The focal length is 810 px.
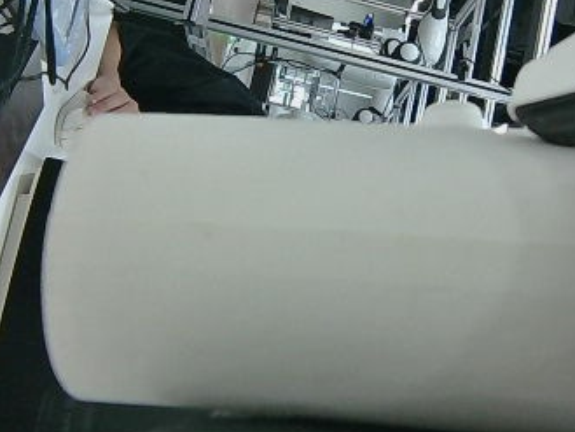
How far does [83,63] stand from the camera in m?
1.112

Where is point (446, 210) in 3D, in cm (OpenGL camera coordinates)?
(2.2, 0.1, -10.9)

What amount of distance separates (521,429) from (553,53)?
0.180ft

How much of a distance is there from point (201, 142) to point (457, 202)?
0.132 ft

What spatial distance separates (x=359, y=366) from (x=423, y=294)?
0.044 ft

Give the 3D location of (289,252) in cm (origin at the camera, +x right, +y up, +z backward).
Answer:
(0.0, -0.5, -11.1)

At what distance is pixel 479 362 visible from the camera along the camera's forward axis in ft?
0.347

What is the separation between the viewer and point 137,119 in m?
0.133

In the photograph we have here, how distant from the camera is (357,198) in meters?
0.112

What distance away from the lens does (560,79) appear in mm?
112

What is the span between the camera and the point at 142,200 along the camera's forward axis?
0.119m

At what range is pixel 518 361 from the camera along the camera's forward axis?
10.5 cm

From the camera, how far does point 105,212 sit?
0.120 metres

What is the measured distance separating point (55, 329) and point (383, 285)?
49mm

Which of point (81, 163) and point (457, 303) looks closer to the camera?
point (457, 303)

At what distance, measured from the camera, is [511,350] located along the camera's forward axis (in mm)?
105

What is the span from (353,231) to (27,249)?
0.622 meters

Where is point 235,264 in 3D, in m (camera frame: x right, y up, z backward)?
(-0.007, -0.007, -0.112)

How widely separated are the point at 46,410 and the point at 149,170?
1.973ft
